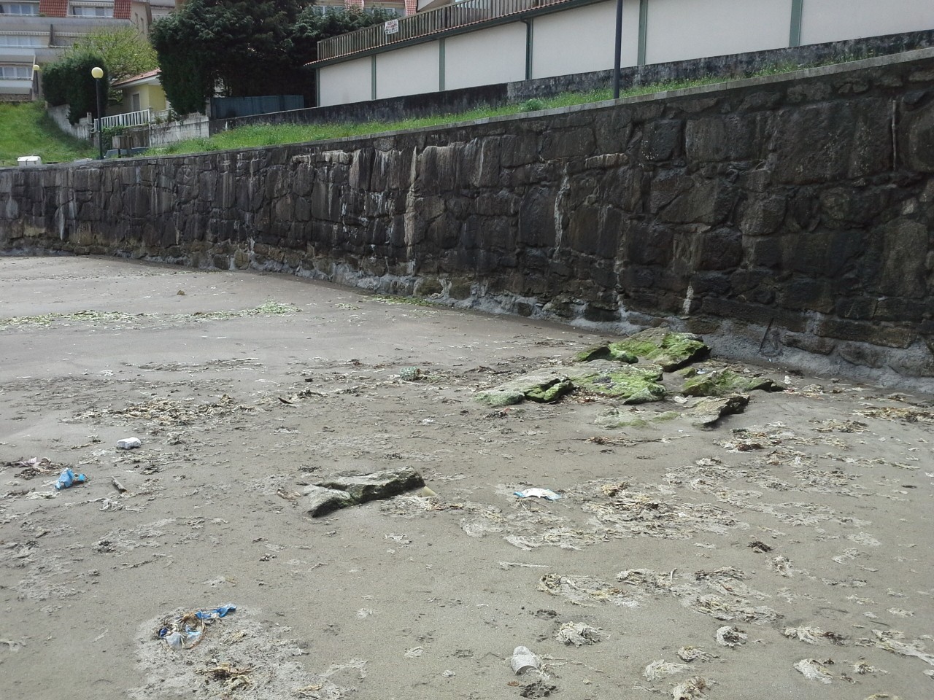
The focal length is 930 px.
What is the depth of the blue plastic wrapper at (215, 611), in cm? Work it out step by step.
Endpoints: (195, 616), (236, 607)
Real size ~ 12.0 cm
Apparent size = sqrt((236 - 195)**2 + (616 - 607)**2) = 42 px
Depth = focal length * real size / apparent size = 930 * 12.0 / 42 = 265.7 cm
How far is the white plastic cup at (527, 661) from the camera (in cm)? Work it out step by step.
Endpoints: (509, 660), (540, 660)
Real size ~ 7.8 cm
Apparent size = 540 - 509 = 31 px
Depth = focal length * real size / apparent size = 930 * 7.8 / 31 = 234.0 cm
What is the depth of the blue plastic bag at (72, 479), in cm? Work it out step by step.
Endpoints: (55, 485), (85, 475)
Real size ~ 13.3 cm
Apparent size = sqrt((85 - 55)**2 + (485 - 475)**2) = 32 px
Depth = focal length * real size / apparent size = 930 * 13.3 / 32 = 386.5 cm
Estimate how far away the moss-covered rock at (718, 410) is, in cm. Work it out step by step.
Endpoints: (687, 414), (746, 407)
Real size ~ 31.9 cm
Apparent size = sqrt((746 - 687)**2 + (414 - 407)**2) = 59 px
Depth = focal length * real size / apparent size = 930 * 31.9 / 59 = 502.8 cm
